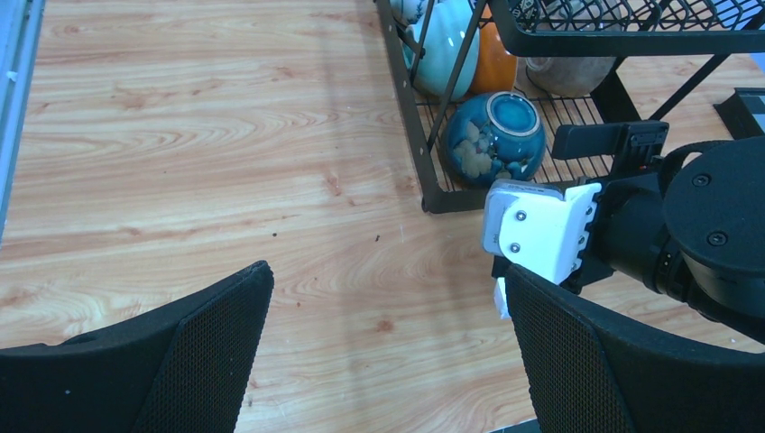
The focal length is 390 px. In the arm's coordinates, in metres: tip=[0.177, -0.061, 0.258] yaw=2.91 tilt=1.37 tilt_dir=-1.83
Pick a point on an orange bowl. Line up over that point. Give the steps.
Orange bowl: pixel (493, 78)
Where the gripper would land: (350, 362)
Offset right in the image ≈ 0.144 m
Offset up in the image ≈ 0.314 m
Image right, in the arm's axes = (cos(yaw), sin(yaw)) = (cos(2.91), sin(2.91)) = (-0.973, 0.230)
Image up, in the arm's axes = (-sin(yaw), cos(yaw)) = (-0.230, -0.973)
Move = offset right · image right + offset up · image up = 0.144 · (-0.973, 0.230) + 0.314 · (-0.230, -0.973) = (-0.212, -0.272) m
Goal = tip + move = (0.177, -0.061) + (-0.212, -0.272) = (-0.035, -0.333) m
Distance to move = √((-0.212)² + (-0.272)²) = 0.345 m
Lined up already (within 0.02 m)? 0.345 ≥ 0.02, so no
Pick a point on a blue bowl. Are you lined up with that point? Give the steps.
Blue bowl: pixel (495, 131)
Where the gripper would land: (350, 362)
Offset right in the image ≈ 0.129 m
Offset up in the image ≈ 0.219 m
Image right, in the arm's axes = (cos(yaw), sin(yaw)) = (cos(2.91), sin(2.91)) = (-0.973, 0.230)
Image up, in the arm's axes = (-sin(yaw), cos(yaw)) = (-0.230, -0.973)
Move = offset right · image right + offset up · image up = 0.129 · (-0.973, 0.230) + 0.219 · (-0.230, -0.973) = (-0.176, -0.183) m
Goal = tip + move = (0.177, -0.061) + (-0.176, -0.183) = (0.001, -0.244) m
Distance to move = √((-0.176)² + (-0.183)²) = 0.254 m
Lined up (within 0.02 m)? 0.254 ≥ 0.02, so no
